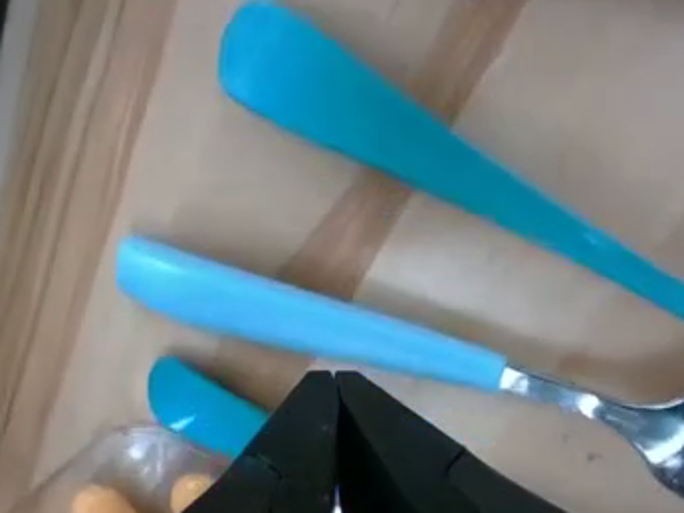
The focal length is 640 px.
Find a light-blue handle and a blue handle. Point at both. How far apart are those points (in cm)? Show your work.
Light-blue handle: pixel (227, 302), depth ≈ 13.9 cm
Blue handle: pixel (215, 416), depth ≈ 15.6 cm
Difference across the image ≈ 2.8 cm
Depth difference = 15.6 - 13.9 = 1.7 cm
Total distance = √(difference across the image² + depth difference²) = √(2.8² + 1.7²) = 3.3 cm
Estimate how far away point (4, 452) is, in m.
0.189
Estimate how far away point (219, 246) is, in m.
0.142
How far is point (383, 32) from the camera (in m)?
0.114
